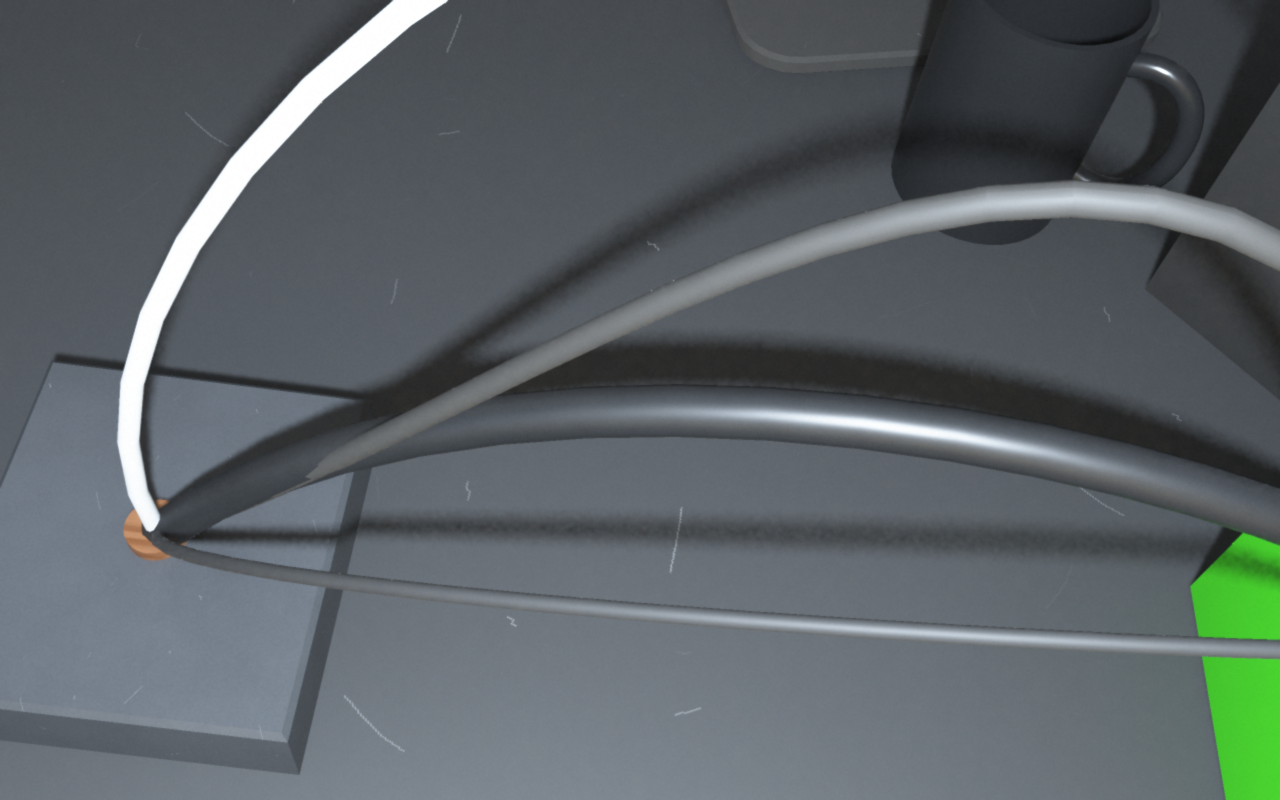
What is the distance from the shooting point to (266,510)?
0.428 metres

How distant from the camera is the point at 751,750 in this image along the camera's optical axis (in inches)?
17.07

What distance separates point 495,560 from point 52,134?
0.274 metres

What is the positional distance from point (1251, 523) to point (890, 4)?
1.286ft

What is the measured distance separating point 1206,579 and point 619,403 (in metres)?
0.258

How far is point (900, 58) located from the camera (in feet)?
2.039

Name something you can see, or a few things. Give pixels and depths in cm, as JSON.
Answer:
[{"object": "mug", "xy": [1032, 100], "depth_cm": 50.2}]

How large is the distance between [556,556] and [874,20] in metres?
0.321

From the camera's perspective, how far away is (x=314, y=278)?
1.722 feet

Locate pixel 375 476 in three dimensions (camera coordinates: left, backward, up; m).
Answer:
(0.096, -0.477, -0.028)

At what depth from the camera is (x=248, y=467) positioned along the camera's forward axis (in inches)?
15.06

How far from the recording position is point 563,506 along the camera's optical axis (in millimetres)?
478

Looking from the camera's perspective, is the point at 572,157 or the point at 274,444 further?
the point at 572,157

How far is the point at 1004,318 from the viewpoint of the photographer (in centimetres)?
54.7

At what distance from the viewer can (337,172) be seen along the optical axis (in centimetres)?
55.7

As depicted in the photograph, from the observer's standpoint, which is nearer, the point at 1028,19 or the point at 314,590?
the point at 314,590

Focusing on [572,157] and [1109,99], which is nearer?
[1109,99]

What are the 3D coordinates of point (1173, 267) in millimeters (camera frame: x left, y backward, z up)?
(-221, -546, 55)
